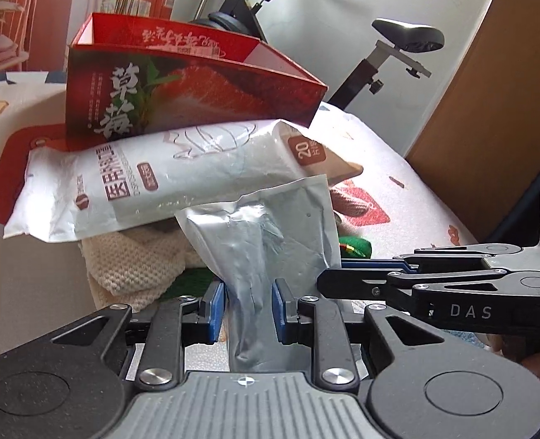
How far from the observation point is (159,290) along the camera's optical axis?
0.203m

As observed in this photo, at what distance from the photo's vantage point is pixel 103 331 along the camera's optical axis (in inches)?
2.94

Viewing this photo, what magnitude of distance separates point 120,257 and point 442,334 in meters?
0.184

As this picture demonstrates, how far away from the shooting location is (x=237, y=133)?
0.253m

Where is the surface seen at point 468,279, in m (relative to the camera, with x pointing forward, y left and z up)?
(0.133, -0.102, -0.031)

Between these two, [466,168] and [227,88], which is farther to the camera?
[466,168]

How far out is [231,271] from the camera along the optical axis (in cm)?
15.4

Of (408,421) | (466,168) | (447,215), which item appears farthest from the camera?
(466,168)

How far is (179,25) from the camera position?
16.51 inches

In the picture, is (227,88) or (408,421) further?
(227,88)

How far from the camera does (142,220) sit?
18.7 centimetres

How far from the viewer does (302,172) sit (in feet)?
0.892

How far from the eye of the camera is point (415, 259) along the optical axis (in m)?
0.197

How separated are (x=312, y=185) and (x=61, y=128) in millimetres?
329

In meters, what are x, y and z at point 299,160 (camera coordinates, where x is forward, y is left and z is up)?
(0.280, -0.027, 0.054)

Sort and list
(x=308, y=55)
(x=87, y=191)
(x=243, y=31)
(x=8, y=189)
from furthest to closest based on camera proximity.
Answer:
(x=308, y=55), (x=243, y=31), (x=8, y=189), (x=87, y=191)

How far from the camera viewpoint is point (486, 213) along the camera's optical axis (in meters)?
0.599

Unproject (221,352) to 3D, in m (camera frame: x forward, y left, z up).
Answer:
(0.208, 0.034, -0.096)

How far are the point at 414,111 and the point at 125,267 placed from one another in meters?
1.247

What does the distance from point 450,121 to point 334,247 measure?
581 millimetres

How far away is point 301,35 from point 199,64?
3.761 feet

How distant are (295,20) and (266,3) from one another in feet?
0.600
